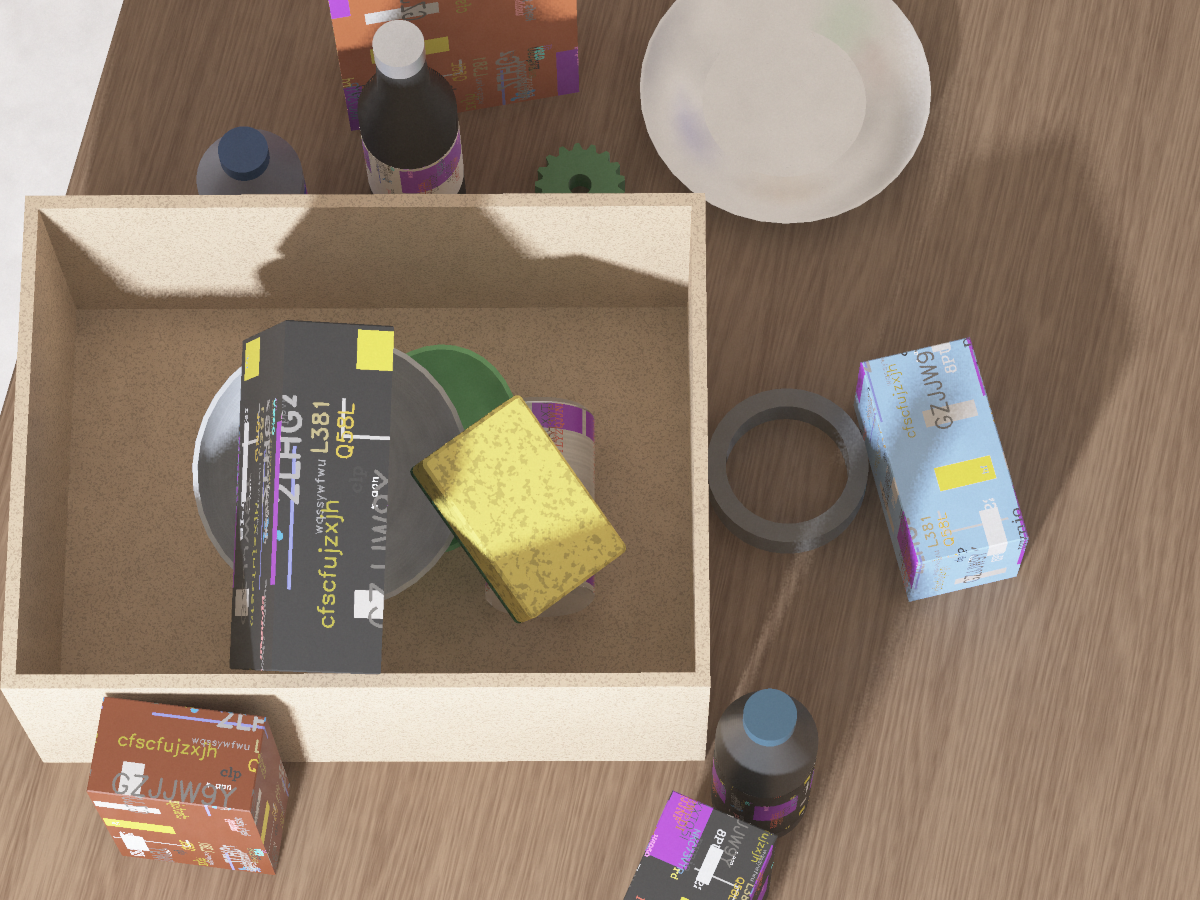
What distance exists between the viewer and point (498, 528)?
226.2 centimetres

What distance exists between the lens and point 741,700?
2.222 m

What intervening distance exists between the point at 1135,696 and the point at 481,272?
1.558 feet

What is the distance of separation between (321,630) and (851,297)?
47.3 cm

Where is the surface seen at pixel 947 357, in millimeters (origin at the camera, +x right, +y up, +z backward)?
(210, 56, -2350)

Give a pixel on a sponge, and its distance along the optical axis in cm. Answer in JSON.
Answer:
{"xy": [518, 510], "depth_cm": 226.6}

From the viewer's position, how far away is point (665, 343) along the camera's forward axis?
7.991 ft

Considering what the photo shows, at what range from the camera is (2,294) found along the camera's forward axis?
3335 mm

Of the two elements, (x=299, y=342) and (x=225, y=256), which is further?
(x=225, y=256)

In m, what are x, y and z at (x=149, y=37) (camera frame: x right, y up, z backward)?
(-0.290, 0.266, -2.509)

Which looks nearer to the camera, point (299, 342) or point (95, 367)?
point (299, 342)

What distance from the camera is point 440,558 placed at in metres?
2.392

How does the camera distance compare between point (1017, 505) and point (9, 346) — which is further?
point (9, 346)

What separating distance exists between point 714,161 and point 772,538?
25.8 cm

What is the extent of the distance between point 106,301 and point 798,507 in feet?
1.478

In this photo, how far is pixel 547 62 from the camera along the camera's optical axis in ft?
8.011

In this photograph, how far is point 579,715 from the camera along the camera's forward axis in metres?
2.251

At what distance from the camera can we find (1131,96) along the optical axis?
2.490 meters
